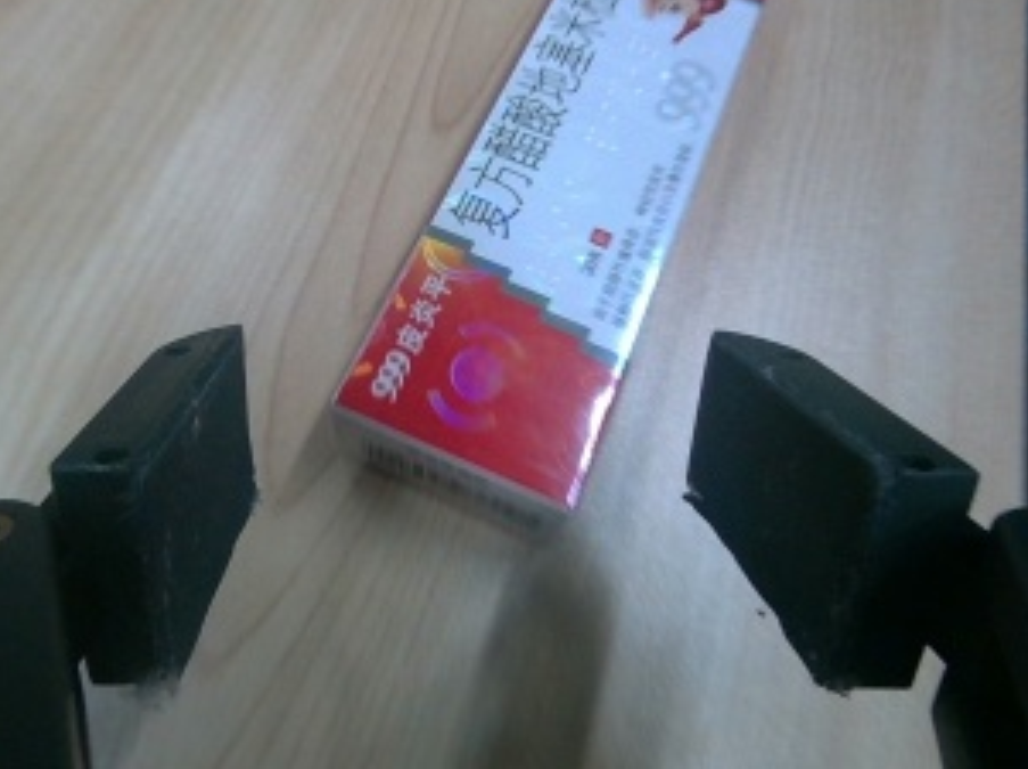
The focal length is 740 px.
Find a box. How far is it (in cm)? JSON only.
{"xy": [479, 384], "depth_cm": 11.3}
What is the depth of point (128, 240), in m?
0.150
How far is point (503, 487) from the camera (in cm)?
10.9
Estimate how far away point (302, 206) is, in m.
0.154
